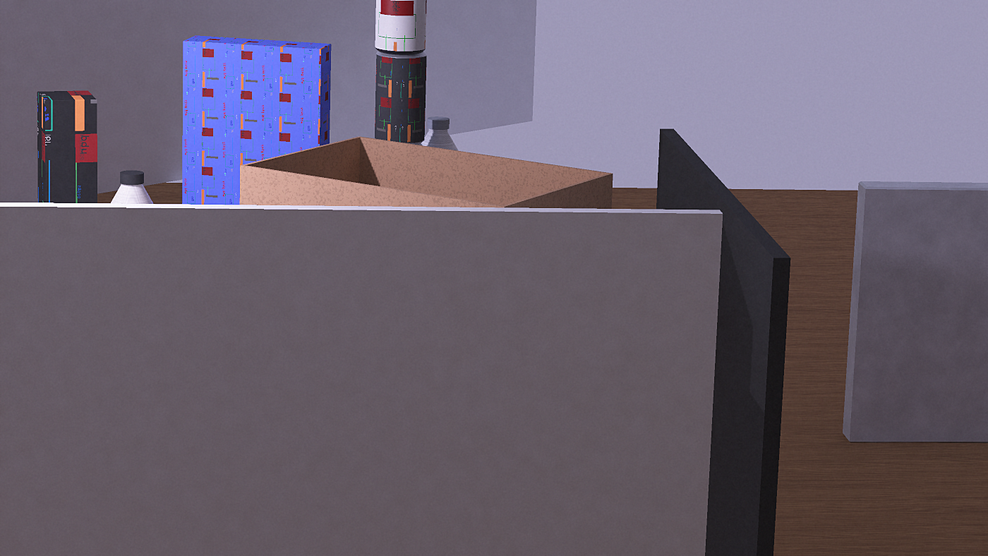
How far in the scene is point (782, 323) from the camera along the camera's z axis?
3119 mm

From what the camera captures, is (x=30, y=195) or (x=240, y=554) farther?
(x=30, y=195)

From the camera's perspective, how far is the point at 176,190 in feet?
25.94

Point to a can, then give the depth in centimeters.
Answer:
(400, 97), 355.2 centimeters

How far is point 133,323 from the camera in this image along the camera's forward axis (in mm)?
2958

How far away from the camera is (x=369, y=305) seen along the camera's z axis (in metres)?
2.98

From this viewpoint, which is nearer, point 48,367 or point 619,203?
point 48,367

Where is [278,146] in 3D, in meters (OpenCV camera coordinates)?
(-0.286, -0.174, 3.605)

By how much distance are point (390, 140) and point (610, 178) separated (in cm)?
34.9

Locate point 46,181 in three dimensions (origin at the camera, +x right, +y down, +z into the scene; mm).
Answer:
(-577, -124, 3507)

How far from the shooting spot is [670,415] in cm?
304.3

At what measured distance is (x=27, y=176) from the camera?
7.63m

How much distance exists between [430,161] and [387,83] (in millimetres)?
130

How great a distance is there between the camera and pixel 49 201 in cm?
351.4

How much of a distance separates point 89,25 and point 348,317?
16.009 feet

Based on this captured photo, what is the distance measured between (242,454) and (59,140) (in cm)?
68.0

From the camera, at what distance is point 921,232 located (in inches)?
217.89

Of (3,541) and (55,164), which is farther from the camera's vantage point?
(55,164)
